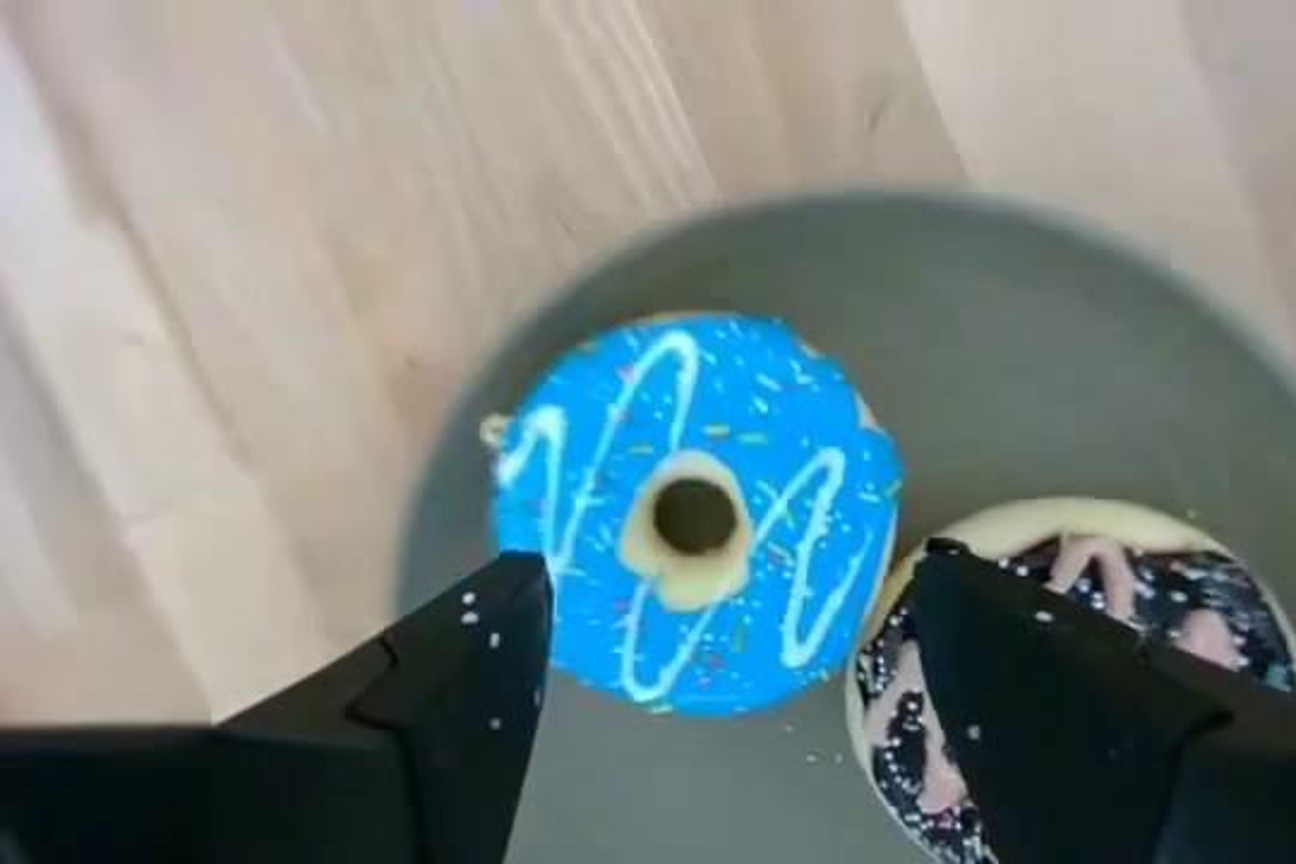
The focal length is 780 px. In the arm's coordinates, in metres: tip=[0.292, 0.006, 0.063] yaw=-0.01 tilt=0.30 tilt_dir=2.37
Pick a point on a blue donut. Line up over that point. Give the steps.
Blue donut: pixel (692, 510)
Spot straight below the gripper: (761, 494)
Gap right in the image ≈ -0.015 m
Gap up in the image ≈ -0.005 m
Image right, in the arm's axes = (cos(yaw), sin(yaw)) = (cos(-0.01), sin(-0.01)) = (1.000, -0.010)
Image up, in the arm's axes = (-sin(yaw), cos(yaw)) = (0.010, 1.000)
Move = gap right · image right + gap up · image up = -0.015 · (1.000, -0.010) + (-0.005) · (0.010, 1.000) = (-0.015, -0.005) m
Goal = tip + move = (0.292, 0.006) + (-0.015, -0.005) = (0.277, 0.001) m
Length of the move = √((-0.015)² + (-0.005)²) = 0.016 m
Lined up before moving (within 0.02 m)? 0.016 < 0.02, so yes
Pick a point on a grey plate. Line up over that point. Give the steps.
Grey plate: pixel (1086, 361)
Spot straight below the gripper: (761, 494)
Gap right in the image ≈ 0.065 m
Gap up in the image ≈ 0.027 m
Image right, in the arm's axes = (cos(yaw), sin(yaw)) = (cos(-0.01), sin(-0.01)) = (1.000, -0.010)
Image up, in the arm's axes = (-sin(yaw), cos(yaw)) = (0.010, 1.000)
Move = gap right · image right + gap up · image up = 0.065 · (1.000, -0.010) + 0.027 · (0.010, 1.000) = (0.065, 0.026) m
Goal = tip + move = (0.292, 0.006) + (0.065, 0.026) = (0.357, 0.032) m
Length of the move = √(0.065² + 0.026²) = 0.070 m
Lined up before moving (within 0.02 m)? 0.070 ≥ 0.02, so no
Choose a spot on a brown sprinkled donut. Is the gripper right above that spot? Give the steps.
Brown sprinkled donut: pixel (1138, 591)
Spot straight below the gripper: (761, 494)
Gap right in the image ≈ 0.071 m
Gap up in the image ≈ -0.016 m
Image right, in the arm's axes = (cos(yaw), sin(yaw)) = (cos(-0.01), sin(-0.01)) = (1.000, -0.010)
Image up, in the arm's axes = (-sin(yaw), cos(yaw)) = (0.010, 1.000)
Move = gap right · image right + gap up · image up = 0.071 · (1.000, -0.010) + (-0.016) · (0.010, 1.000) = (0.071, -0.017) m
Goal = tip + move = (0.292, 0.006) + (0.071, -0.017) = (0.363, -0.011) m
Length of the move = √(0.071² + (-0.017)²) = 0.073 m
Lined up (within 0.02 m)? 0.073 ≥ 0.02, so no
